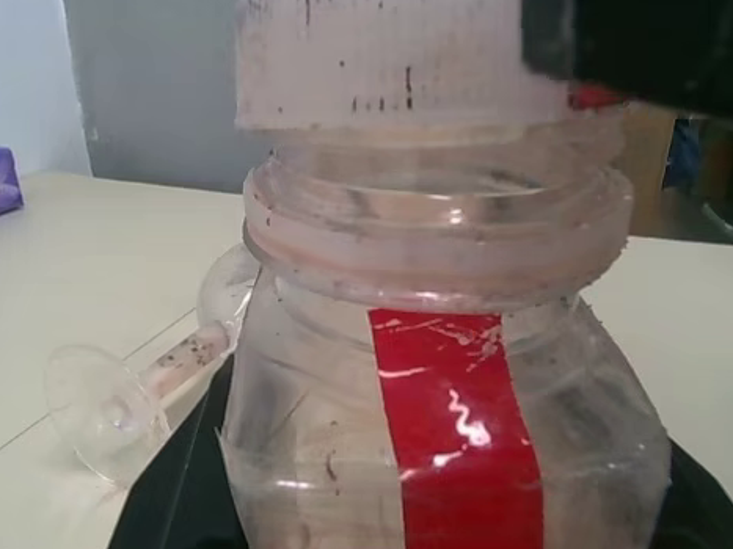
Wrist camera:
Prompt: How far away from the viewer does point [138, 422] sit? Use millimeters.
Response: 292mm

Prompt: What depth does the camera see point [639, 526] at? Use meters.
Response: 0.061m

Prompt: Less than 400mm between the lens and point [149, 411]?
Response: yep

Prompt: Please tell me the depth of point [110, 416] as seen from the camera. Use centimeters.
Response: 29.9cm

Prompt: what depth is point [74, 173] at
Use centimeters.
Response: 82.0cm

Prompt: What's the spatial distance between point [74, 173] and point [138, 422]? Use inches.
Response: 24.9in

